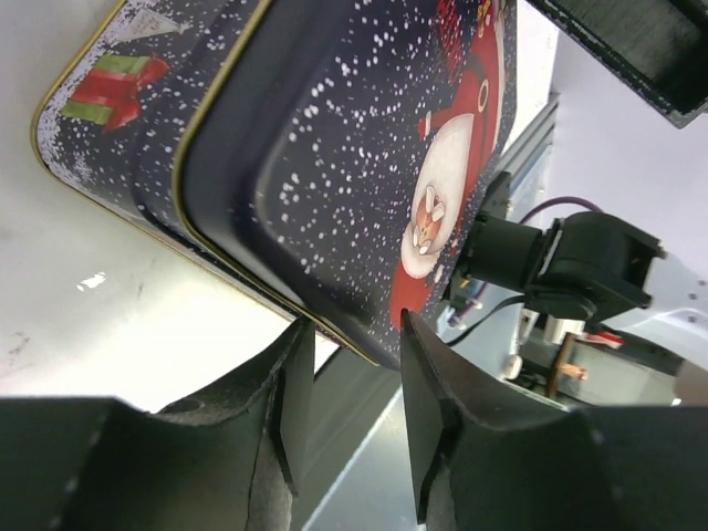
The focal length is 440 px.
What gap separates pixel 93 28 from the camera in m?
0.116

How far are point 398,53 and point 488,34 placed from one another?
72 mm

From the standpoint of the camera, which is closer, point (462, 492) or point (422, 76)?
point (462, 492)

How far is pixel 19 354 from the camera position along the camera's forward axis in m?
0.125

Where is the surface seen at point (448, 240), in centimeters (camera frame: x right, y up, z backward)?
(4.0, 1.2, -19.7)

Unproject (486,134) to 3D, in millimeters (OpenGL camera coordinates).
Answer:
(58, 61, -198)

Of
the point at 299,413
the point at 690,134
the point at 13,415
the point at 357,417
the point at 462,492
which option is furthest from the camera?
the point at 690,134

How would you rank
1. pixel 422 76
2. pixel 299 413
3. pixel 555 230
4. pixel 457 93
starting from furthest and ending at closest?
pixel 555 230
pixel 457 93
pixel 422 76
pixel 299 413

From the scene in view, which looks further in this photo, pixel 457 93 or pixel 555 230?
pixel 555 230

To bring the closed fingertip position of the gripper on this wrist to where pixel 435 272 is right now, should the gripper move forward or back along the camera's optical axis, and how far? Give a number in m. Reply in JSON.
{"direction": "forward", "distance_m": 0.045}

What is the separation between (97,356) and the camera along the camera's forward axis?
5.75 inches

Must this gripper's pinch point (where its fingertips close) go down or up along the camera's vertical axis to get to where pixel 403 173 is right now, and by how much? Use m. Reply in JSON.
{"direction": "up", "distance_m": 0.048}

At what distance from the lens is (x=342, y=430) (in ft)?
1.048

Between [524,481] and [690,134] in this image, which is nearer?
[524,481]

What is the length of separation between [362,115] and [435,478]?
8.2 cm

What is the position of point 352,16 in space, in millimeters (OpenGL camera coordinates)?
(-2, 54, -92)

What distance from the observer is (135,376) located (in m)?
0.161

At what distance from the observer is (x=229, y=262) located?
0.098m

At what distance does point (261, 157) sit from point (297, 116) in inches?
0.47

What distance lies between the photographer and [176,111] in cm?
8.3

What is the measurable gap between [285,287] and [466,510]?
0.064 metres

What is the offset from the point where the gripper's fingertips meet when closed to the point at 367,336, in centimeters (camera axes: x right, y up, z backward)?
(0.4, -0.5, -0.1)

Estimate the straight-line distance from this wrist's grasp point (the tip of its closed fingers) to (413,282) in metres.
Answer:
0.035

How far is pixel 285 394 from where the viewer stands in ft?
0.276

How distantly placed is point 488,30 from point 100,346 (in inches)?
7.07

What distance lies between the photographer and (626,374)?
256.1 centimetres

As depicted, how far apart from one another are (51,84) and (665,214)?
2.332 feet
